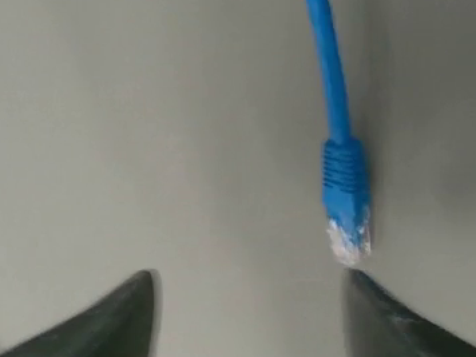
distance from fingertips to the small plug at (345, 171) ... 45 mm
